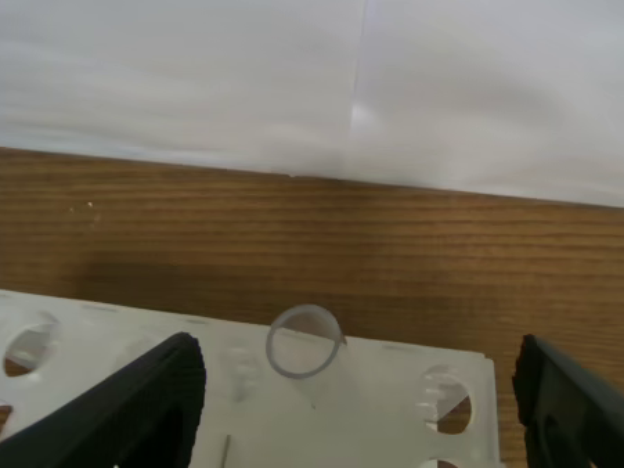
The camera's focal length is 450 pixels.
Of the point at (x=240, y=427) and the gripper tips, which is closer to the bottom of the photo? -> The point at (x=240, y=427) is nearer the bottom of the photo than the gripper tips.
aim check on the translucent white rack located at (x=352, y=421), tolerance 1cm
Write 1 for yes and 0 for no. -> 0
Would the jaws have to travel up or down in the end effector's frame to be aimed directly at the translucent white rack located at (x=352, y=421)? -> In gripper coordinates, pointing straight at the translucent white rack located at (x=352, y=421) requires the gripper to move down.
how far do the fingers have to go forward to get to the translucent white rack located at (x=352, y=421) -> The translucent white rack located at (x=352, y=421) is 12mm ahead.
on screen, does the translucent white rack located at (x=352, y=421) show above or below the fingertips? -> The translucent white rack located at (x=352, y=421) appears below the fingertips in the picture.
